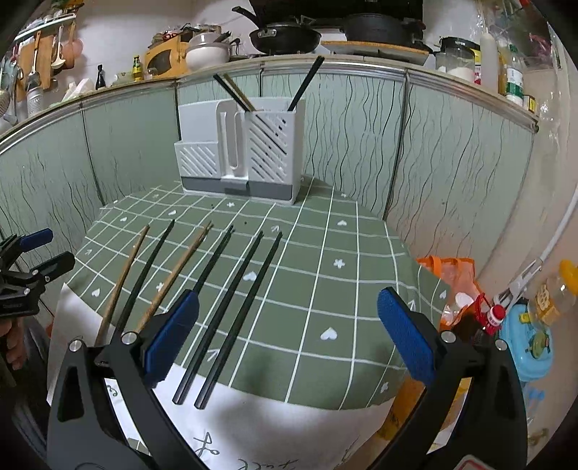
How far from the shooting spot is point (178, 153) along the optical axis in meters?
0.380

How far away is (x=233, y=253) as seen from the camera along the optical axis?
0.281 m

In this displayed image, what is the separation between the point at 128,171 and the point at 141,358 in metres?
0.914

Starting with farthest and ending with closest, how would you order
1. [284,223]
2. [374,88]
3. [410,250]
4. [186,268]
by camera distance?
1. [410,250]
2. [374,88]
3. [284,223]
4. [186,268]

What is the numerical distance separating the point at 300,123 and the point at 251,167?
0.112 m

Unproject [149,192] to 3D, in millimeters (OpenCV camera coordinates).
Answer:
(-315, -90, 435)

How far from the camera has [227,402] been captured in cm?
13.4

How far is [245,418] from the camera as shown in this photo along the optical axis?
124mm

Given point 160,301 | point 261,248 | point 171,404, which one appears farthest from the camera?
point 261,248

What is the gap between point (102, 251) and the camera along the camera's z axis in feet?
0.881

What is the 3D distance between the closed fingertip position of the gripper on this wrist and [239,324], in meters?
0.098

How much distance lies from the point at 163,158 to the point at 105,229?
65.6 centimetres

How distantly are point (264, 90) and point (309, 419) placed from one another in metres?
0.784

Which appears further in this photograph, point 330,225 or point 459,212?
point 459,212

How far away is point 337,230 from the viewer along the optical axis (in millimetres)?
332

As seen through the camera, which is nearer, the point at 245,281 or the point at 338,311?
the point at 338,311

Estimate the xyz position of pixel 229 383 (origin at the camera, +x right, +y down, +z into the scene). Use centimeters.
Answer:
(-4.8, 12.7, 14.9)

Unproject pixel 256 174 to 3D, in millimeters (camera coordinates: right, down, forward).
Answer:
(-52, -97, 371)

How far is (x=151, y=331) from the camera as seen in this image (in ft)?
0.227

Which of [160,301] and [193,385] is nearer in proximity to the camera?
[193,385]

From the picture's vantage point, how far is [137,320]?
18.6 cm

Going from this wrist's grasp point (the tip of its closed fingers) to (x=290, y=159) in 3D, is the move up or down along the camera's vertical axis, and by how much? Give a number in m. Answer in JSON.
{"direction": "up", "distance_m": 0.151}

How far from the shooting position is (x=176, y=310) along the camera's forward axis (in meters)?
0.086

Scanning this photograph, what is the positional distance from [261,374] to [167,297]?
137 mm

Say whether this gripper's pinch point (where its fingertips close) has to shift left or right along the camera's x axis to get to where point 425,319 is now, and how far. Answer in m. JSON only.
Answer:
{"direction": "right", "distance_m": 0.058}

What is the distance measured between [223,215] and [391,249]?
264mm

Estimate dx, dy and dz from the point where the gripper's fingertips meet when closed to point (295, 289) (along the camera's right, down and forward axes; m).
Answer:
(0.008, 0.027, 0.109)
